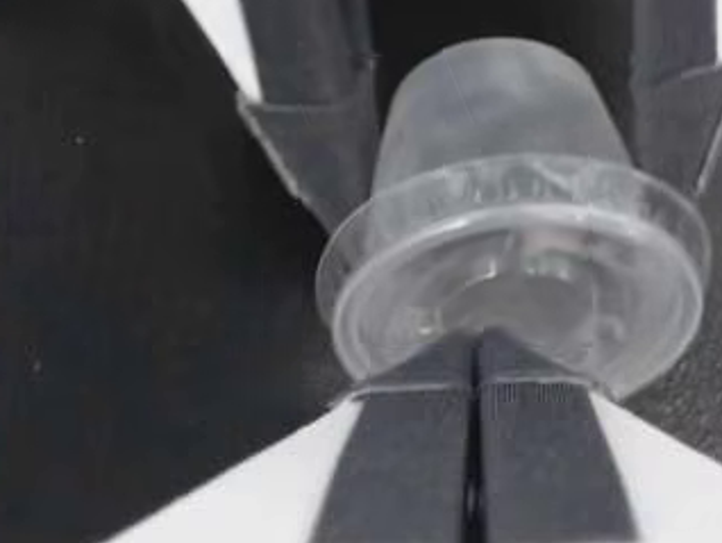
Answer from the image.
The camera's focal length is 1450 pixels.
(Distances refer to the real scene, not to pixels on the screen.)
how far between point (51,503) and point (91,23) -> Taking depth into account, point (51,503) and point (91,23) are 0.062 metres apart.
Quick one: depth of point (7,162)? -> Measured from the camera, point (7,162) is 0.185 metres away.
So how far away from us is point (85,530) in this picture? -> Along the camera's viewing axis, point (85,530) is 0.174 metres out.
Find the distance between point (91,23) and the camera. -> The scene depth at point (91,23) is 0.191 metres.
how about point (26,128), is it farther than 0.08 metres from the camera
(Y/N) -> Y
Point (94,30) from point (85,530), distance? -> The distance from point (94,30) to point (85,530) is 0.064 metres.
